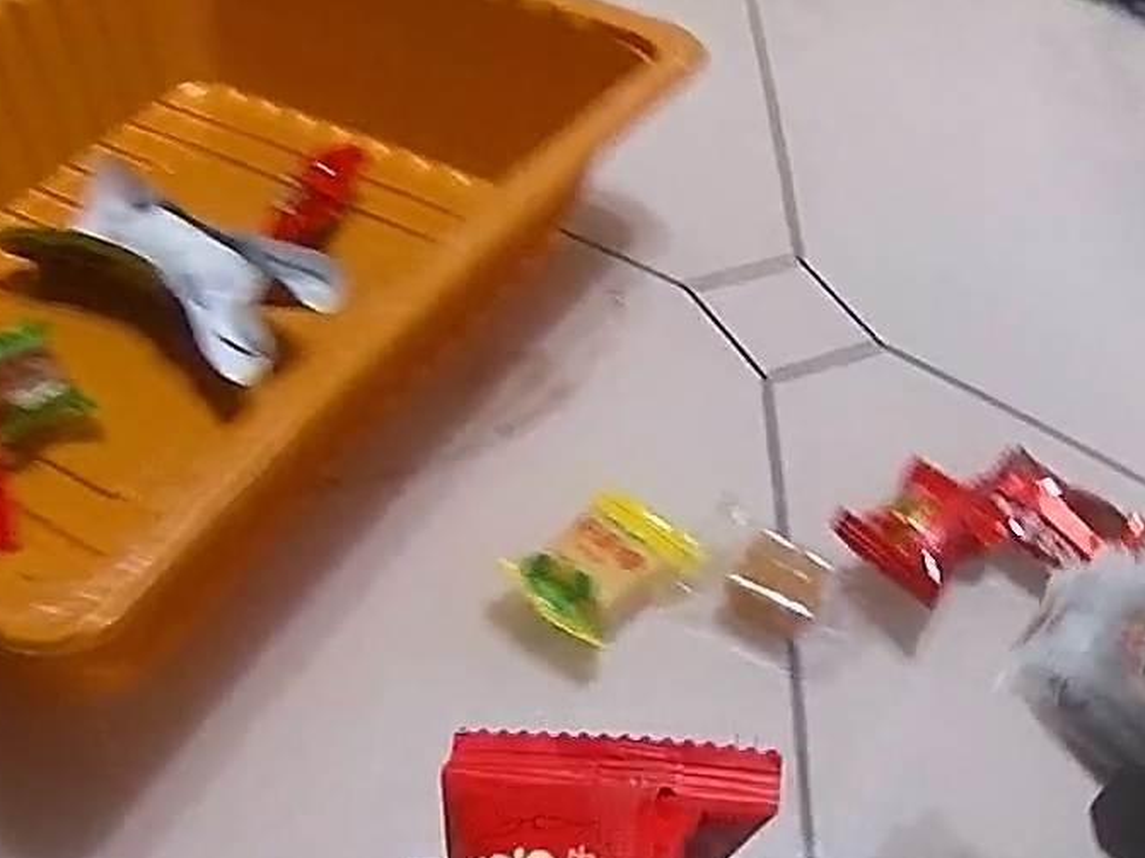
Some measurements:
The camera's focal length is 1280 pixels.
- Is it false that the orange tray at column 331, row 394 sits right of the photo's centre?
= yes
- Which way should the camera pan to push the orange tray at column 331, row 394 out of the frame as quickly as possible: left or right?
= right
